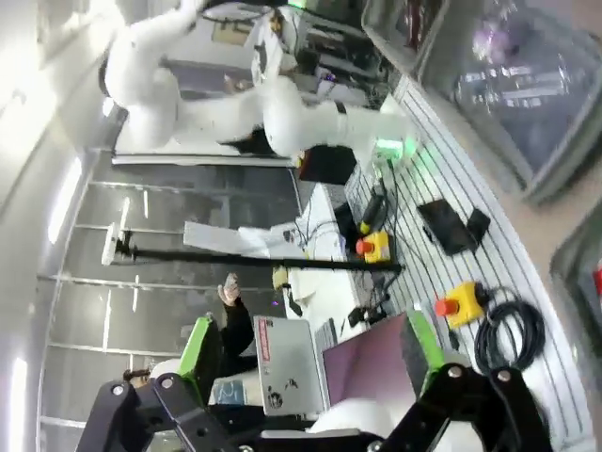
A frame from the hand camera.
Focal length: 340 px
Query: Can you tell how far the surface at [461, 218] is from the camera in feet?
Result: 2.3
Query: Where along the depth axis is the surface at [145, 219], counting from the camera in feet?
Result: 10.2
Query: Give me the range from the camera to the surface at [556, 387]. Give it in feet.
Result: 1.4
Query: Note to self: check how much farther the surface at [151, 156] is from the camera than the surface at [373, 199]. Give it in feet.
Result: 8.0
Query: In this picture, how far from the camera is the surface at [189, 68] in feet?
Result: 13.5
